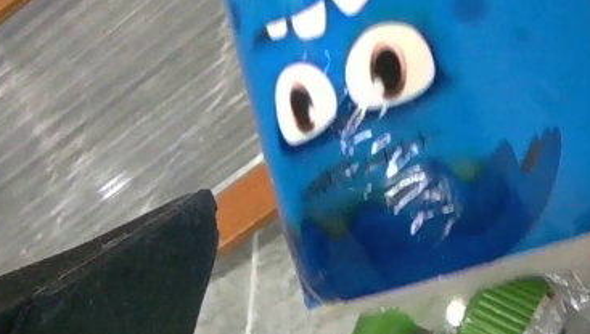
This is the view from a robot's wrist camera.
From the viewpoint of this photo, the spot at pixel (254, 164) is 32 cm away.
Between the spot at pixel (105, 244) and the spot at pixel (426, 53), the one more in the foreground is the spot at pixel (105, 244).
The distance between the lens and the spot at pixel (37, 140) is 38 cm.
The depth of the spot at pixel (116, 137) is 36 cm.
